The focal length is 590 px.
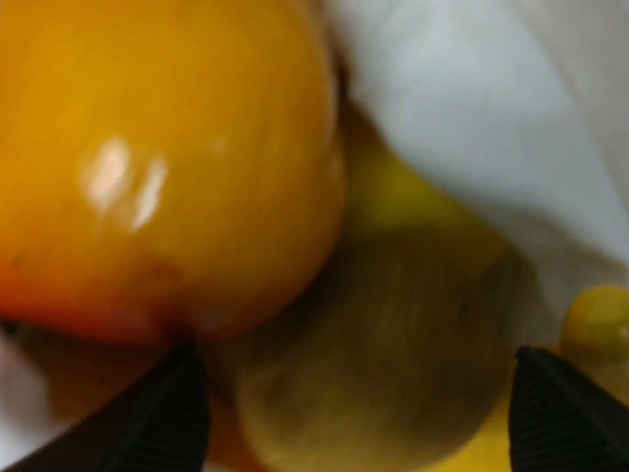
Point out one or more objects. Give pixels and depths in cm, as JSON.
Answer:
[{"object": "dull brown oval kiwi", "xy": [379, 348], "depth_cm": 12.2}, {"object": "glossy orange-red mango-like fruit", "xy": [143, 157], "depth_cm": 8.7}]

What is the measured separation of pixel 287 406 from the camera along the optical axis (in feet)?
0.397

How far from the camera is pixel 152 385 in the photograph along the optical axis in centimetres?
9.8

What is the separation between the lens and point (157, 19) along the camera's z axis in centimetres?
8.7

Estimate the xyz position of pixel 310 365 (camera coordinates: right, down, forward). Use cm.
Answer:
(-0.1, 2.7, 12.2)

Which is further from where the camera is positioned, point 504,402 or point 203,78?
point 504,402

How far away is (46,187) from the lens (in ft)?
0.288

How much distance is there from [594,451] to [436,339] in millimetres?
44

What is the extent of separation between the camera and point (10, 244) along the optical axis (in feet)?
0.299

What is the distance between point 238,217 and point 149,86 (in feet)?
0.074

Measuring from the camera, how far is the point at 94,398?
0.349 ft

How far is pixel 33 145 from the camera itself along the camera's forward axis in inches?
3.44

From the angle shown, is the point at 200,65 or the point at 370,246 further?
the point at 370,246

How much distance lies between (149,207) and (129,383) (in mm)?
38

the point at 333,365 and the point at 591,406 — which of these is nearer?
the point at 591,406

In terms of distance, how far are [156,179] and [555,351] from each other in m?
0.080

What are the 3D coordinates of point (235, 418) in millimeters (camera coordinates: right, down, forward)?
(-16, 38, 123)

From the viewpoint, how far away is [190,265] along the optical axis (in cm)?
9.4
